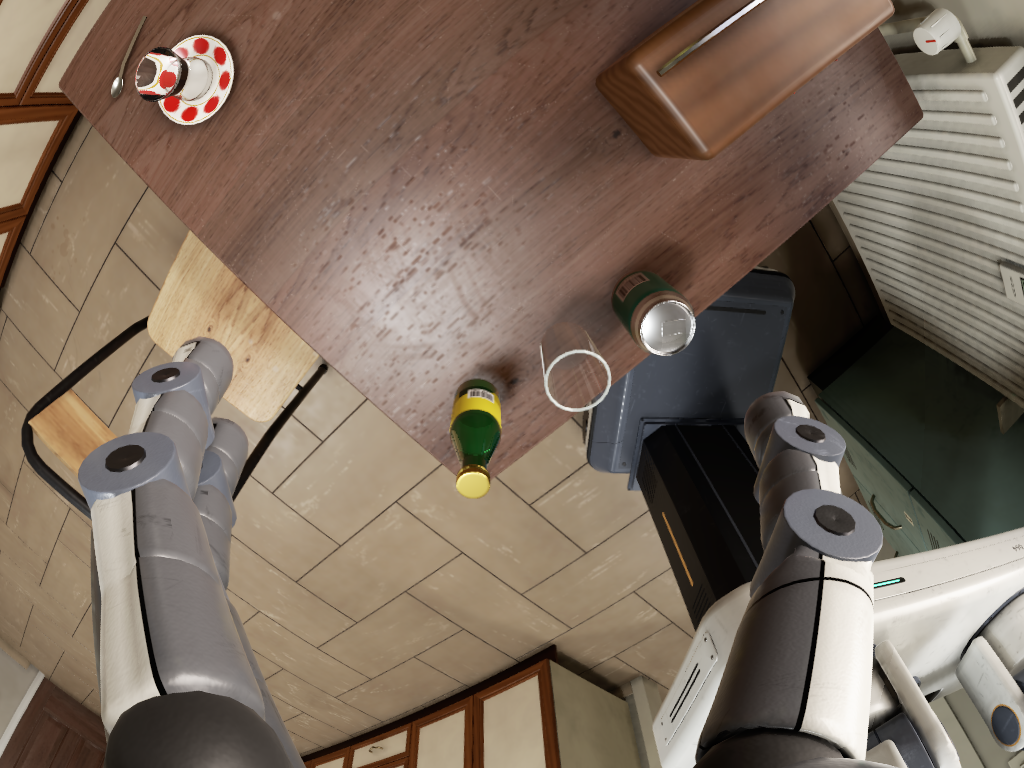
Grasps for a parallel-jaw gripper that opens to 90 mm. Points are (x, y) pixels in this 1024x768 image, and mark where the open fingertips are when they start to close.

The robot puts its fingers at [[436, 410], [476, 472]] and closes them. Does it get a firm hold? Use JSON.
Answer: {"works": false, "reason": "finger_hits_object"}

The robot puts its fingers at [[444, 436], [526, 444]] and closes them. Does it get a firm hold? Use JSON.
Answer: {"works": false, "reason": "slips"}

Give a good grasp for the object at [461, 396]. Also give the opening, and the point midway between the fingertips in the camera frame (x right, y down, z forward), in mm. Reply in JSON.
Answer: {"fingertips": [[446, 458], [501, 460]], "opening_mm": 51, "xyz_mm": [-36, 71, 489]}

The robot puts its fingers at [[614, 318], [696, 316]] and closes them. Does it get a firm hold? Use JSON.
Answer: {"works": true}

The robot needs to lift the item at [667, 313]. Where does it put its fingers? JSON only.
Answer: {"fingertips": [[624, 345], [688, 285]]}

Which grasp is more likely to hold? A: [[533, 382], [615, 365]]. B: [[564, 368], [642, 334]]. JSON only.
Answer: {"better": "A", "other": "blocked"}

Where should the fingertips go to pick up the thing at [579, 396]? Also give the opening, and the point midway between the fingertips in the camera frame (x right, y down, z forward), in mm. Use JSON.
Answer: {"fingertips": [[534, 382], [612, 354]], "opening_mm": 86, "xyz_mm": [63, -15, 536]}

